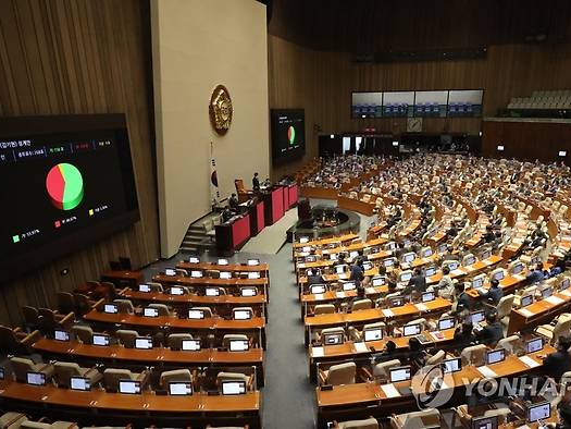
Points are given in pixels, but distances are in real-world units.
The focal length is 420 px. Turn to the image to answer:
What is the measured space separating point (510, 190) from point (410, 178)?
19.9ft

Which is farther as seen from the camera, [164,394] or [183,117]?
[183,117]

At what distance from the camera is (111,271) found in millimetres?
14074

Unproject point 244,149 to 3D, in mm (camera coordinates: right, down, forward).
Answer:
(-2177, -3457, 22443)

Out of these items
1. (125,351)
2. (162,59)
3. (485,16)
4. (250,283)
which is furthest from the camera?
(485,16)

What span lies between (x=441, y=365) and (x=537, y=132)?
95.5ft

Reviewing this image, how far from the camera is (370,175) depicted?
2955 centimetres

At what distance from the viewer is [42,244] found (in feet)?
37.5

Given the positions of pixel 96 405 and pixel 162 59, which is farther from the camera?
pixel 162 59

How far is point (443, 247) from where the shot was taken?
13.5 m

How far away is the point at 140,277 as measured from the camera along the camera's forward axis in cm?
1374

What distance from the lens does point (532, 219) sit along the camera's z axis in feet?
61.4

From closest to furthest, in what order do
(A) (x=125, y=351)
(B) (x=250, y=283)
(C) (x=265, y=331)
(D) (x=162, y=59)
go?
(A) (x=125, y=351)
(C) (x=265, y=331)
(B) (x=250, y=283)
(D) (x=162, y=59)

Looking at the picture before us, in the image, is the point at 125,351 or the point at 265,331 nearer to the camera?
the point at 125,351

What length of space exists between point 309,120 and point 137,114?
21.3 meters

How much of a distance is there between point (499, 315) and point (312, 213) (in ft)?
44.6

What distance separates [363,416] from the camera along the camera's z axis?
665 cm

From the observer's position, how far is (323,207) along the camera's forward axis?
23.9 metres

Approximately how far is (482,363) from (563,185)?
63.9 feet

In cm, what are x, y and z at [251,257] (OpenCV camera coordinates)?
(-131, 169, 1655)

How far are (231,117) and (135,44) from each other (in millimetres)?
6481

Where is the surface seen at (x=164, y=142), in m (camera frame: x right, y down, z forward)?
(-4.39, -2.64, 15.57)

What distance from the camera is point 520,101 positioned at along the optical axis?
32463 mm
